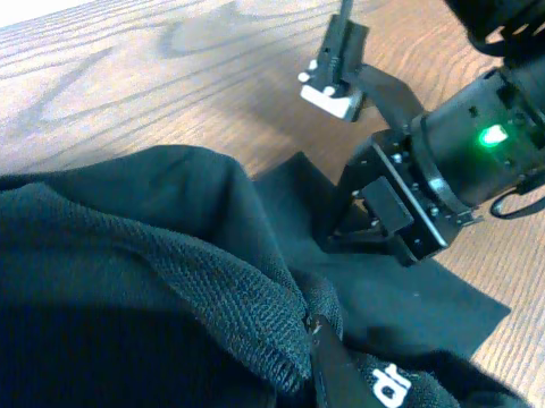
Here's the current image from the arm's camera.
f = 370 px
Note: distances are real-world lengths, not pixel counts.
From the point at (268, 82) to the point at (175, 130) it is 4 inches.
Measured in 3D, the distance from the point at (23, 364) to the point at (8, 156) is 6 inches.
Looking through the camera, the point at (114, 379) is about 7 inches away.
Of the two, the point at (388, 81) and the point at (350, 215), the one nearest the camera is the point at (388, 81).
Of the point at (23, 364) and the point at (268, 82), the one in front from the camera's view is the point at (23, 364).
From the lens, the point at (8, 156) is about 10 inches away.
